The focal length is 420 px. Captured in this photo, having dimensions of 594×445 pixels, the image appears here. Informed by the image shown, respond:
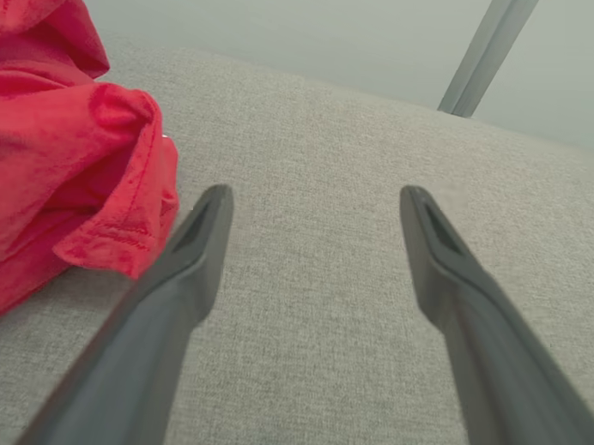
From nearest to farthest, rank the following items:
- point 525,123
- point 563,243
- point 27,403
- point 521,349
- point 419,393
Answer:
1. point 521,349
2. point 27,403
3. point 419,393
4. point 563,243
5. point 525,123

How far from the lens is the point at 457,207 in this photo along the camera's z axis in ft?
1.00

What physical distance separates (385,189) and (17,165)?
22.6 cm

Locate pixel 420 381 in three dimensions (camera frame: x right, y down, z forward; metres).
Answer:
(0.059, 0.075, 0.206)

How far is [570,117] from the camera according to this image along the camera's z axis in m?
0.76

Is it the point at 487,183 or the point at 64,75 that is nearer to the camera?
the point at 64,75

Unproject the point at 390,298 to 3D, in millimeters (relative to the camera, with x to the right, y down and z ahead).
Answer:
(51, 41, 233)

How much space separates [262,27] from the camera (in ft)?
2.16

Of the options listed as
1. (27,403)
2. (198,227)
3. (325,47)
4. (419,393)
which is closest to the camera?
(198,227)

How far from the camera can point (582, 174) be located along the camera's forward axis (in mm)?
410

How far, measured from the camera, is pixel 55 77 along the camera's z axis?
16.7 centimetres

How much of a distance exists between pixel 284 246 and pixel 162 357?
0.17m

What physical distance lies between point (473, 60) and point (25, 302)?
28.69 inches

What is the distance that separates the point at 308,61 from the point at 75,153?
610mm

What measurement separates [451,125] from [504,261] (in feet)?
0.66

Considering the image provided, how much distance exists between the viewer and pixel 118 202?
15.9cm

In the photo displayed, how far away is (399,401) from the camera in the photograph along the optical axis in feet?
0.65

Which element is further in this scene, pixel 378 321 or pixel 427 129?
pixel 427 129

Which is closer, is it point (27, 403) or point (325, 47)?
point (27, 403)

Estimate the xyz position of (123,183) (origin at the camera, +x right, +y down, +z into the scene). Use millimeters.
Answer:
(-66, -15, 161)

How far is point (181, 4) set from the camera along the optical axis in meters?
0.64

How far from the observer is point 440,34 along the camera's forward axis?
2.166 feet
